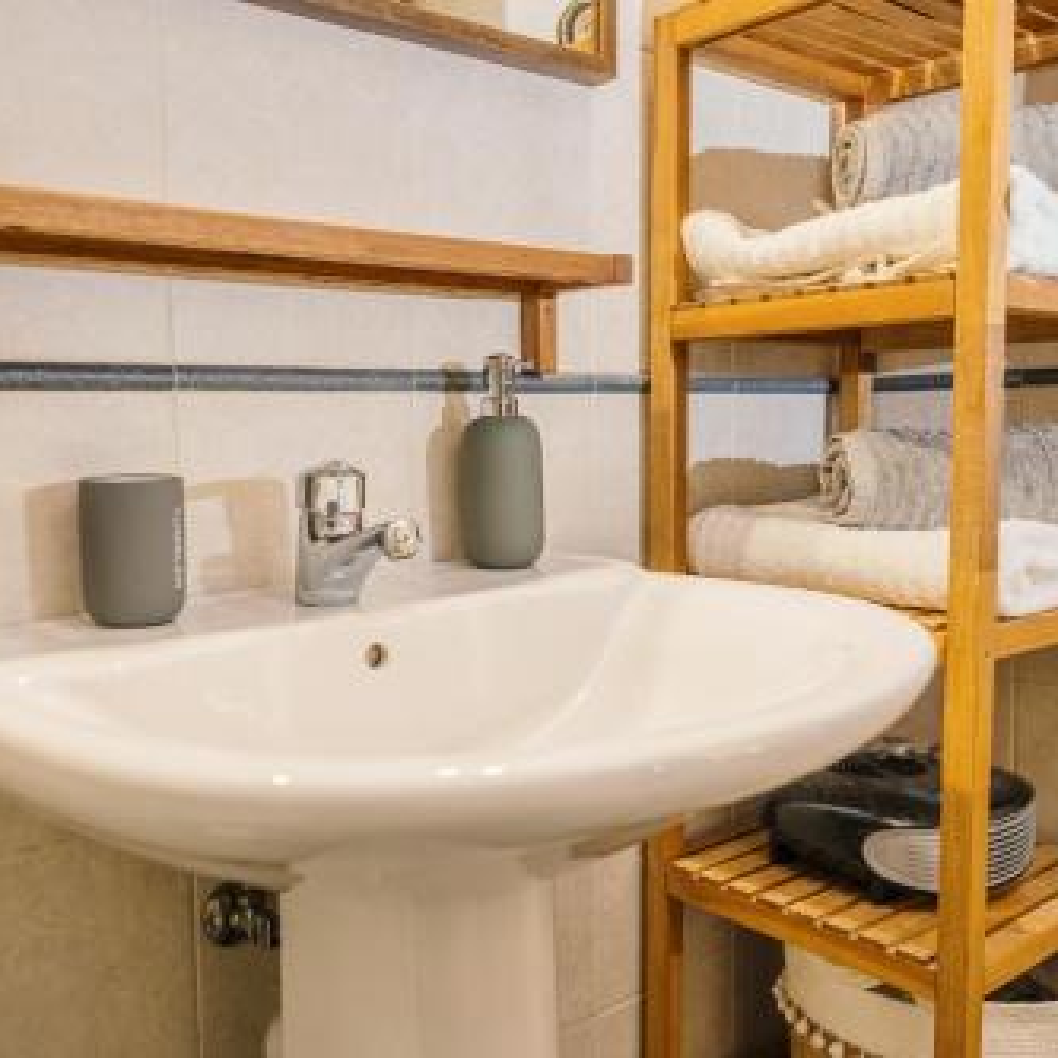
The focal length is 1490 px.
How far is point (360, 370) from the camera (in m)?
1.155
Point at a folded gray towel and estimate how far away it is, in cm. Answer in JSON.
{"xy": [935, 150], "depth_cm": 130.4}
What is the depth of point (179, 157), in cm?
105.8
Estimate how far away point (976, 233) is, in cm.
109.9
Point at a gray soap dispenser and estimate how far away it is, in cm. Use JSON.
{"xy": [500, 478], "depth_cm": 116.5}
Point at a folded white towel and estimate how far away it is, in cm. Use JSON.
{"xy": [932, 243], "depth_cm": 114.3}
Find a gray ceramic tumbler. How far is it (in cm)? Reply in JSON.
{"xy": [131, 548], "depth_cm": 96.6}
